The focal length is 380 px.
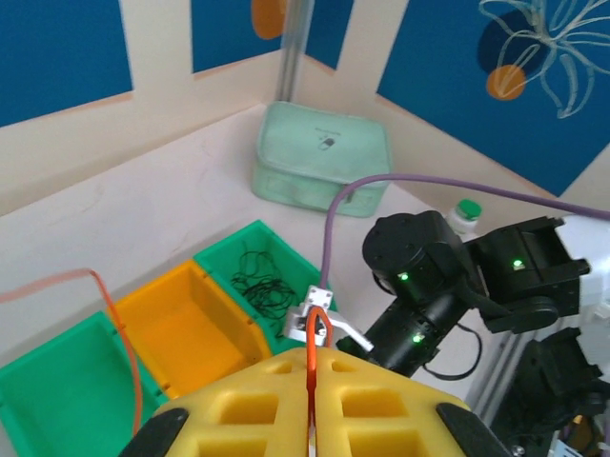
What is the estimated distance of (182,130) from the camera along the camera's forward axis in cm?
79.5

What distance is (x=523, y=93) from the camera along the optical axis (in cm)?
63.6

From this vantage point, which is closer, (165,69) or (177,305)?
(177,305)

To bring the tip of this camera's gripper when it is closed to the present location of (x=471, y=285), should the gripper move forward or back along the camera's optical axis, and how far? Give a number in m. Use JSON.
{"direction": "forward", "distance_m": 0.209}

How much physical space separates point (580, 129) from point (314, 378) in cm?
72.3

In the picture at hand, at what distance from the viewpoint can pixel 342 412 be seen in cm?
6.4

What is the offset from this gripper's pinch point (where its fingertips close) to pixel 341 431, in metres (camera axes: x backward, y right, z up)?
(0.037, 0.004, 0.004)

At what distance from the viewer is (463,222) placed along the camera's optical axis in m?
0.64

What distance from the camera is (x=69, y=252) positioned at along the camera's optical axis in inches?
22.00

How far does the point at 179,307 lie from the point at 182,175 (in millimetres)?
289

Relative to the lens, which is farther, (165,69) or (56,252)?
(165,69)

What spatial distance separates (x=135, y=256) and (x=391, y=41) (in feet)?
2.04

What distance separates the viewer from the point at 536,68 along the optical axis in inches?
23.93

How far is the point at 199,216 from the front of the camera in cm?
65.4

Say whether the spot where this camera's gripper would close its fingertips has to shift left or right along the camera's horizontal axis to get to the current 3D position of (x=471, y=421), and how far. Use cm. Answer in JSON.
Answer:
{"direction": "right", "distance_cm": 2.4}

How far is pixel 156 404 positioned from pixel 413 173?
2.245ft

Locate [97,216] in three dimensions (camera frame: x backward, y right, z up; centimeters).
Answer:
(-61.3, -34.2, 1.9)

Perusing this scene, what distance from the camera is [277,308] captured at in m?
0.55

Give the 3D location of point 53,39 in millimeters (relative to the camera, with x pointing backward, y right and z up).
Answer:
(-514, -349, 261)

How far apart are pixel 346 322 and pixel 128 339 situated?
248mm

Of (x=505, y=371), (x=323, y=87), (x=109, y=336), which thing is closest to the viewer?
(x=109, y=336)

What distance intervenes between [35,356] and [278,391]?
0.43m

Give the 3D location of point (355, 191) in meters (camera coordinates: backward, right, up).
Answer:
(-0.671, 0.088, 0.064)

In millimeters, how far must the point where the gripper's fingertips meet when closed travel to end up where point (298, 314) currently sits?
245

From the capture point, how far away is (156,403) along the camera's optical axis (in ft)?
1.25

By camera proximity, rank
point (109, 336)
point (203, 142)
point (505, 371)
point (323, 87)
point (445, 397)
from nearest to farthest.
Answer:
point (445, 397), point (109, 336), point (505, 371), point (203, 142), point (323, 87)

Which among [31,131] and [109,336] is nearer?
[109,336]
